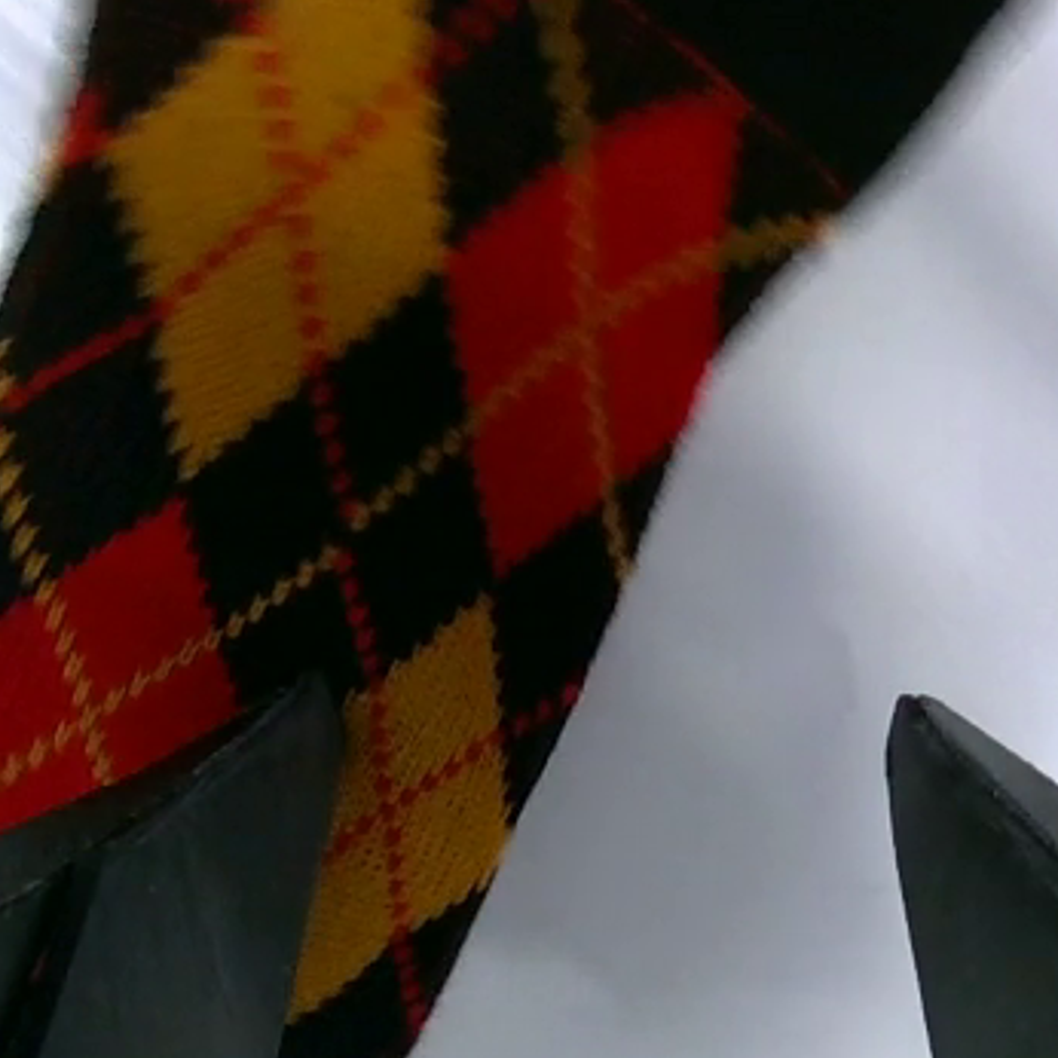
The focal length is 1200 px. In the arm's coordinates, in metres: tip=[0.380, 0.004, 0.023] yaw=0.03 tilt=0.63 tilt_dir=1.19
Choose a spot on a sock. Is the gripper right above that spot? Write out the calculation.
Sock: at (457, 123)
Going straight down, the gripper lands at: (586, 672)
Offset right in the image ~ -0.016 m
Offset up in the image ~ 0.070 m
Image right, in the arm's axes = (cos(yaw), sin(yaw)) = (cos(0.03), sin(0.03)) = (1.000, 0.030)
Image up, in the arm's axes = (-sin(yaw), cos(yaw)) = (-0.030, 1.000)
Move = offset right * image right + offset up * image up = -0.016 * (1.000, 0.030) + 0.070 * (-0.030, 1.000) = (-0.018, 0.070) m
Goal = tip + move = (0.380, 0.004) + (-0.018, 0.070) = (0.362, 0.074) m
Distance to move = sqrt((-0.018)**2 + 0.070**2) = 0.072 m
Lined up (within 0.02 m)? 0.072 >= 0.02, so no
